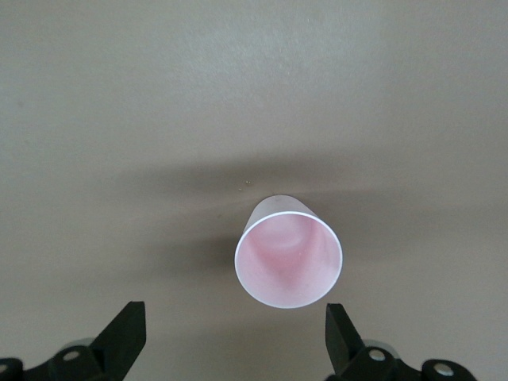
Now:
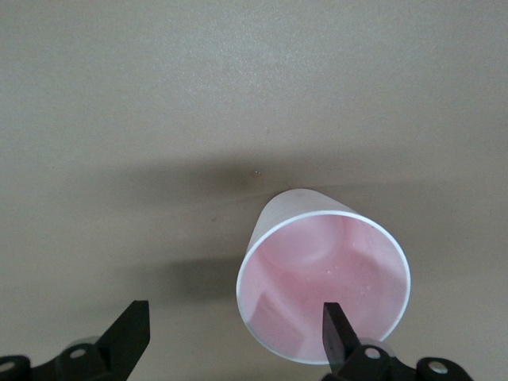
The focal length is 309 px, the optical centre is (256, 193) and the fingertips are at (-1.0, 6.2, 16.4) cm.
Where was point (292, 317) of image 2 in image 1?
[272, 282]
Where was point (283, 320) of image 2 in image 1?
[266, 283]
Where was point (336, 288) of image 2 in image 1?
[304, 264]
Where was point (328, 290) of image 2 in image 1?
[298, 266]
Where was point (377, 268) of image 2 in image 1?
[328, 252]
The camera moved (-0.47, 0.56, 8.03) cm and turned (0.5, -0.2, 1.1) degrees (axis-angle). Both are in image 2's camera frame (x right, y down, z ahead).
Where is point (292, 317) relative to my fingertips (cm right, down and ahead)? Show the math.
In image 1: (272, 282)
Lens distortion: small
Corrected for the turn = (272, 282) rotated by (-0.5, 0.2, -1.1) degrees = (275, 285)
Shift in y = 285 - 317 = -32 px
Pixels from centre = 285 - 193 = 92 px
Depth = (focal length * move down - pixels from centre * move ahead) / shift = (309 * 0.56 - 92 * 8.03) / (-32) = (173.04 - 738.76) / (-32) = -565.72 / (-32) = 17.7 cm
Right of the camera = (x - centre x) * depth / focal length = (292 - 256) * 17.7 / 309 = 2.1 cm
Down from the camera = (y - centre y) * depth / focal length = (317 - 193) * 17.7 / 309 = 7.1 cm
From the fingertips = (right, down, depth) - fingertips = (2.1, 7.1, 17.7) - (-1.0, 6.2, 16.4) = (3.1, 0.9, 1.3) cm
Between the fingers? maybe
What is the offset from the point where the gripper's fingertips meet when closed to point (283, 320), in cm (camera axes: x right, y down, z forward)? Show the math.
In image 1: (266, 283)
Lens distortion: small
Corrected for the turn = (266, 283) rotated by (-0.5, 0.2, -1.1) degrees = (269, 286)
Shift in y = 286 - 320 = -34 px
Pixels from centre = 286 - 193 = 93 px
Depth = (focal length * move down - pixels from centre * move ahead) / shift = (309 * 0.56 - 93 * 8.03) / (-34) = (173.04 - 746.79) / (-34) = -573.75 / (-34) = 16.9 cm
Right of the camera = (x - centre x) * depth / focal length = (283 - 256) * 16.9 / 309 = 1.5 cm
Down from the camera = (y - centre y) * depth / focal length = (320 - 193) * 16.9 / 309 = 6.9 cm
From the fingertips = (right, down, depth) - fingertips = (1.5, 6.9, 16.9) - (-1.0, 6.2, 16.4) = (2.5, 0.7, 0.5) cm
Between the fingers? maybe
